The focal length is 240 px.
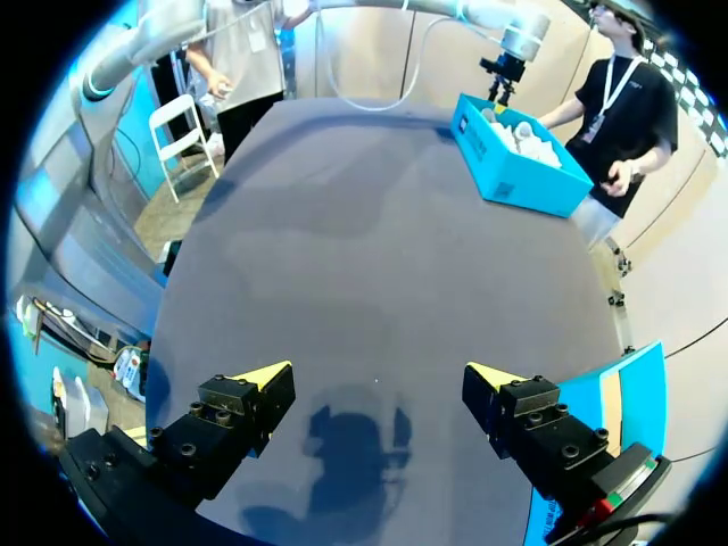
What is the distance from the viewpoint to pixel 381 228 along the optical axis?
41.7 centimetres

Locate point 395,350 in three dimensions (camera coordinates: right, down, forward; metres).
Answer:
(0.020, 0.097, 0.318)

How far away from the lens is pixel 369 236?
1.331ft

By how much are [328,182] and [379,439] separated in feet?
1.54

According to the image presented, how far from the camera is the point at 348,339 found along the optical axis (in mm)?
319

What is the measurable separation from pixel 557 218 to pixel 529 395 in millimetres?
647

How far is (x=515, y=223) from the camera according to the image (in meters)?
0.47

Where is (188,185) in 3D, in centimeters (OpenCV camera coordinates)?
(-174.7, -85.2, 153.1)

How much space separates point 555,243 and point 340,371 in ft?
1.76

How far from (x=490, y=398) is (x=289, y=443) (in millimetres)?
281

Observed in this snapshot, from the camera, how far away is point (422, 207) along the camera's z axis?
1.481ft

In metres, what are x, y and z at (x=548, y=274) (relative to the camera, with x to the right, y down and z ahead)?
(0.348, -0.010, 0.408)

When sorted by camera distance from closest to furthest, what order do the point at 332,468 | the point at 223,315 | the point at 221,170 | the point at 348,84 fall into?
the point at 332,468 → the point at 223,315 → the point at 348,84 → the point at 221,170

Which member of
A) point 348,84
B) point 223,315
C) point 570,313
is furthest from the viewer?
point 348,84

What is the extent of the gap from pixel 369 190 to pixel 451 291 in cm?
25.8

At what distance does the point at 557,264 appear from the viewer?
0.43 meters

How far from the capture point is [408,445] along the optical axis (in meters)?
0.26

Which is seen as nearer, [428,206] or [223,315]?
[223,315]

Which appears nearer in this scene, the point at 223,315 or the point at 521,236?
the point at 223,315

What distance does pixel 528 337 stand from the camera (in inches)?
13.45

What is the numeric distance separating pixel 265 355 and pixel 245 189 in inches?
14.49

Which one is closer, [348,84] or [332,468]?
[332,468]

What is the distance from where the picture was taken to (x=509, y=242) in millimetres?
434
